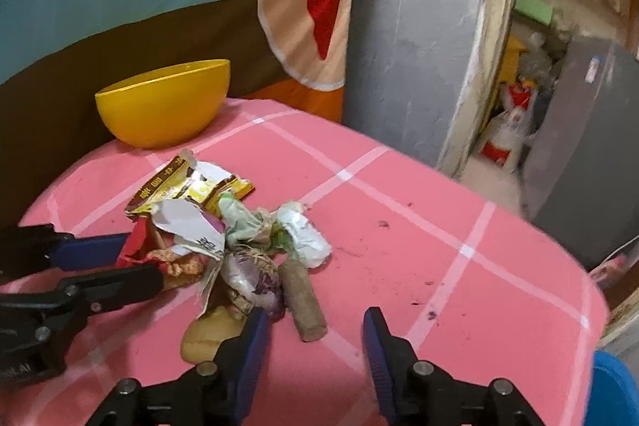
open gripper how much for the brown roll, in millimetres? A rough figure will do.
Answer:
About 15 mm across.
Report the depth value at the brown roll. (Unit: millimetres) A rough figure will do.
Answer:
Depth: 125 mm.
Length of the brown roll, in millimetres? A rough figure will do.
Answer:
I'd guess 42 mm.
